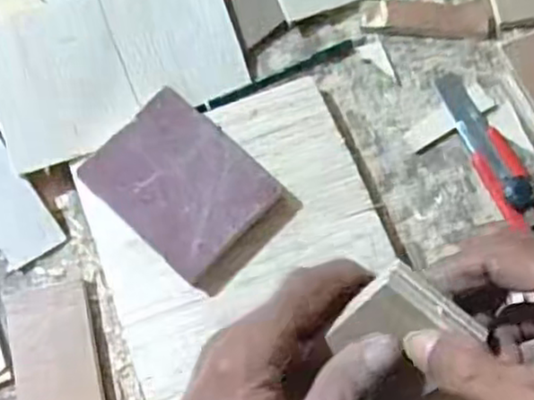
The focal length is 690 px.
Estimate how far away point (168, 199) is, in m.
0.414
